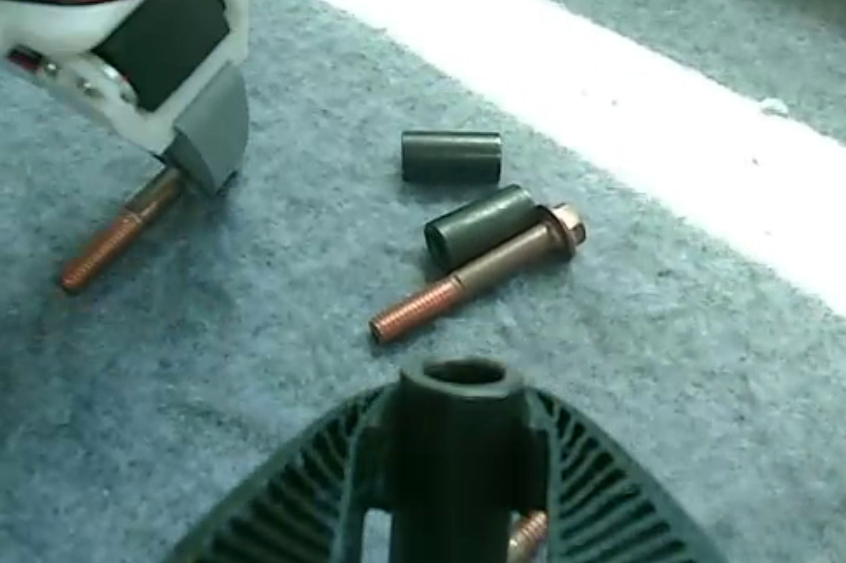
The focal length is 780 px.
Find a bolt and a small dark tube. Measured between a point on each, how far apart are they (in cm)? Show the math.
Bolt: pixel (558, 235), depth ~ 25.0 cm
Small dark tube: pixel (435, 157), depth ~ 26.7 cm
Difference in the image plane ~ 4.9 cm
Depth difference = 26.7 - 25.0 = 1.7 cm
Distance = sqrt(difference in the image plane**2 + depth difference**2) = sqrt(4.9**2 + 1.7**2) = 5.2 cm
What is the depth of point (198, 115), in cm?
21.1
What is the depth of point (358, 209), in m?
0.267
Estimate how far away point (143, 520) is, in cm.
19.8
